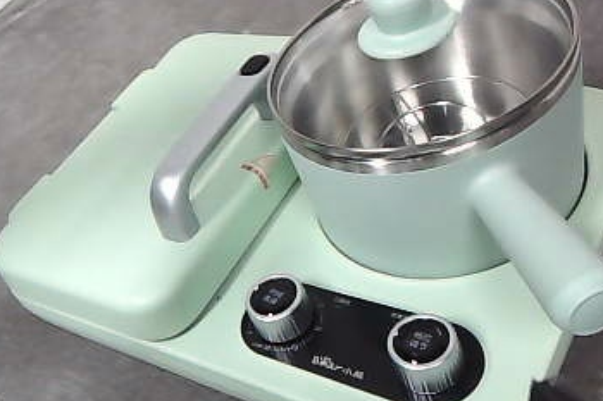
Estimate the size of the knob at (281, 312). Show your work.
Actual span ≈ 3.7 cm
Endpoints: (264, 278), (294, 338)
Span in the image = √((294 − 264)² + (338 − 278)²) = 67 px
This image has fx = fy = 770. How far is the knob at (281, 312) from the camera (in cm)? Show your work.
Depth = focal length × actual span ÷ span in the image = 770 × 3.7 ÷ 67 = 42.5 cm
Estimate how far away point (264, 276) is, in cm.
45.8
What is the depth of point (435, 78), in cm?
40.8
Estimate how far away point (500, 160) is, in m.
0.35
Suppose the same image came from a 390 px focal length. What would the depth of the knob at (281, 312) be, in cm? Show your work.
Depth = focal length × actual span ÷ span in the image = 390 × 3.7 ÷ 67 = 21.5 cm
